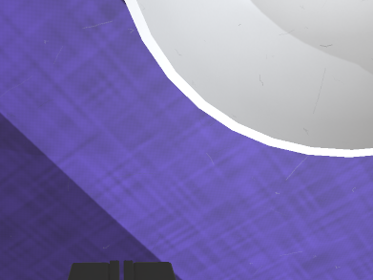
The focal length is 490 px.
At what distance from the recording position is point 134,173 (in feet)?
0.743

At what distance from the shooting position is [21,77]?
0.631 ft

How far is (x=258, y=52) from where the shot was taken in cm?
18.2

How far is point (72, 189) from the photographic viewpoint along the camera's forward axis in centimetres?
22.6

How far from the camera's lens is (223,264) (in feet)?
0.874

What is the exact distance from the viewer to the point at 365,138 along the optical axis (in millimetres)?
180

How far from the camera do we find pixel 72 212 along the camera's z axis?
23.3 centimetres

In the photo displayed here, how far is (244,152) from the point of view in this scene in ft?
0.753

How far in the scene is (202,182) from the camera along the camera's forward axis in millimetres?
235
